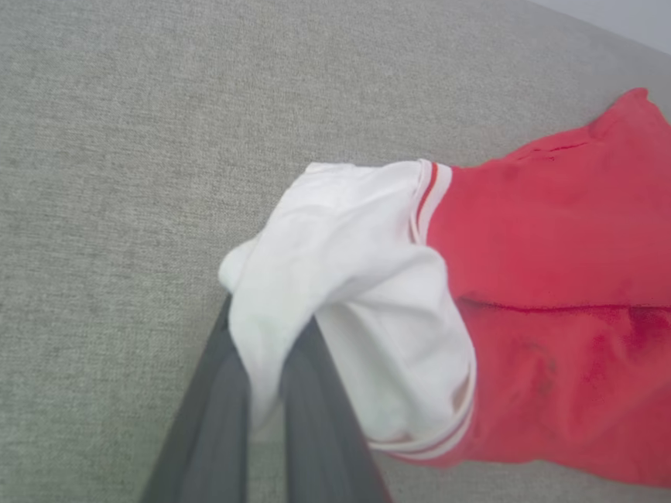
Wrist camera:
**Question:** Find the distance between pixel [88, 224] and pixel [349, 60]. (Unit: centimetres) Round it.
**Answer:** 18 cm

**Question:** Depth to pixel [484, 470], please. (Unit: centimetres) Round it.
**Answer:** 16 cm

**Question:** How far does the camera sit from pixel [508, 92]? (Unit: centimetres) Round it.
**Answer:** 27 cm

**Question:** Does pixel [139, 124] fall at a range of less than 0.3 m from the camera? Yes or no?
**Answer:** yes

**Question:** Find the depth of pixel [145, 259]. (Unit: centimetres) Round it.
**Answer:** 14 cm

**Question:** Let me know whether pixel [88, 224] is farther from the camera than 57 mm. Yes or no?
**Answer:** yes

